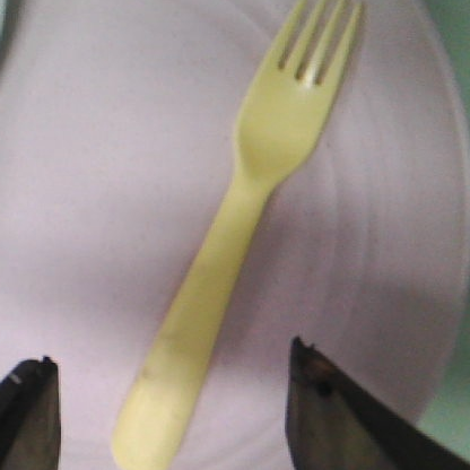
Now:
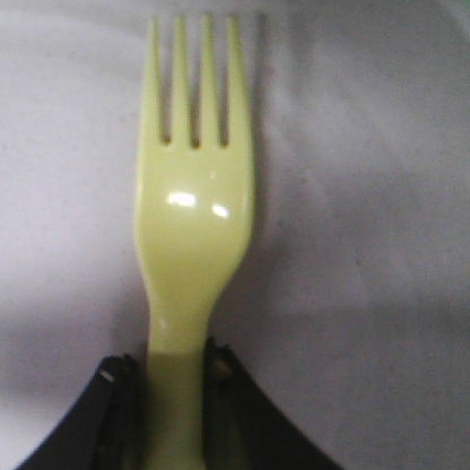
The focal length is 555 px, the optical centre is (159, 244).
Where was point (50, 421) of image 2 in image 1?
[113, 241]
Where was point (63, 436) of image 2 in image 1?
on the gripper
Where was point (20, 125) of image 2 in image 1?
[115, 32]
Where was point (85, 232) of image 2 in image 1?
[150, 107]
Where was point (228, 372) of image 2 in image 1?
on the gripper
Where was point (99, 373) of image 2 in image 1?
on the gripper
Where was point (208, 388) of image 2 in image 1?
on the gripper
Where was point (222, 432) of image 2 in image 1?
on the gripper
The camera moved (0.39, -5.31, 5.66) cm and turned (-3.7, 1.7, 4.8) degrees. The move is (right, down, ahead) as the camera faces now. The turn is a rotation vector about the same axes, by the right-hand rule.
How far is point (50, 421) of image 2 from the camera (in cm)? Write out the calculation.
Same point in image 1: (113, 241)
Lens distortion: small
Without the rotation = (113, 241) rotated by (3.7, -1.7, -4.8) degrees = (95, 210)
Disparity in y = 210 - 421 = -211 px
Pixels from centre = 210 - 244 = -34 px
Depth = (focal length * move down - pixels from centre * move ahead) / disparity = (555 * (-5.31) - (-34) * 5.66) / (-211) = (-2947.05 - (-192.44)) / (-211) = -2754.61 / (-211) = 13.1 cm
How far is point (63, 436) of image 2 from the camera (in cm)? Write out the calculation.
Same point in image 1: it moves with the camera, so can't triangulate
Depth ~ 8.2 cm
